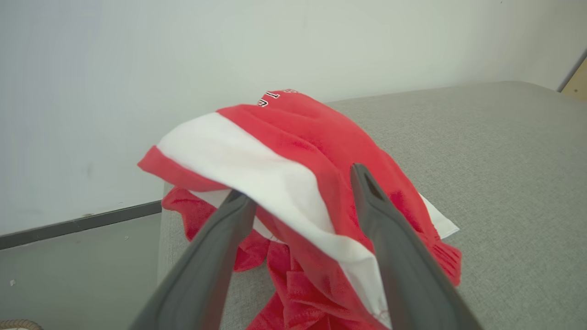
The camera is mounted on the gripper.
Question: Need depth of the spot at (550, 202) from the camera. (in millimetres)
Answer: 263 millimetres

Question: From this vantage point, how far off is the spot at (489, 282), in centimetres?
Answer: 18.4 centimetres

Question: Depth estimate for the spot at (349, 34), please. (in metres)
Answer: 0.460 metres

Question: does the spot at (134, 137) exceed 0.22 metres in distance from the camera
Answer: yes

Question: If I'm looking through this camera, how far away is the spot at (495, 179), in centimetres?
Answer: 28.8 centimetres

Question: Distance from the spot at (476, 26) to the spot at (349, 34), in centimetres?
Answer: 32.2 centimetres

